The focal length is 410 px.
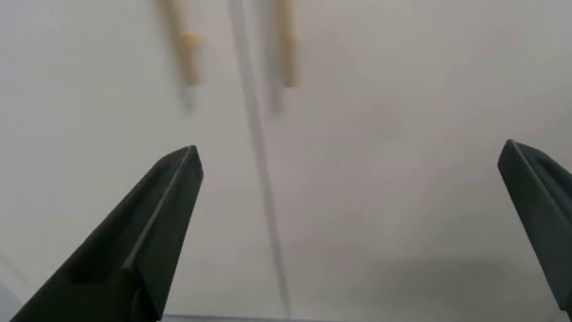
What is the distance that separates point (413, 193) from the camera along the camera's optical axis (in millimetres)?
396

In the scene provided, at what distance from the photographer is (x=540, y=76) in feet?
0.954

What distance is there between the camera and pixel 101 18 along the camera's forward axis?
303 mm

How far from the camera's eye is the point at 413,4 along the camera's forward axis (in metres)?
0.267

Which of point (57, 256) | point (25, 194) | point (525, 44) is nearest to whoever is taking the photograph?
point (525, 44)

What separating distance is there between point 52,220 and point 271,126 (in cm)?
31.0

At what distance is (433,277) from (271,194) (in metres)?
0.254

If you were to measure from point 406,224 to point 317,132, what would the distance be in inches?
6.40

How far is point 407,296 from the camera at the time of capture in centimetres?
55.1

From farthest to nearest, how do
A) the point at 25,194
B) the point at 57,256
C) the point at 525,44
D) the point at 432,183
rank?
1. the point at 57,256
2. the point at 25,194
3. the point at 432,183
4. the point at 525,44

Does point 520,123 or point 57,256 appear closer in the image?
point 520,123

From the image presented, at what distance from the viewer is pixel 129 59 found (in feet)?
1.063

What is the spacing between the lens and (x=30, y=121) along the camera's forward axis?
1.254ft

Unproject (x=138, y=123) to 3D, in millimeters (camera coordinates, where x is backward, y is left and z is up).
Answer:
(-370, 130, 33)

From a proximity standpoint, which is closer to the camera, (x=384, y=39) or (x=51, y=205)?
(x=384, y=39)

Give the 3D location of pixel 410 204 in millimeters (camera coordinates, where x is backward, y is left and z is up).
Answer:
(-409, -130, -45)

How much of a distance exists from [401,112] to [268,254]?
0.260 m

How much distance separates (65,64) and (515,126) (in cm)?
37.2

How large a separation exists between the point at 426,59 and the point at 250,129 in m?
0.159

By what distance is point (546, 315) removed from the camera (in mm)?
555

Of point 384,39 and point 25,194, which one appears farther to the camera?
point 25,194

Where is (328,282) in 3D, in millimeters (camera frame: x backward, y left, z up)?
(-541, -58, -166)

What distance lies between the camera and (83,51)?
32.5 cm
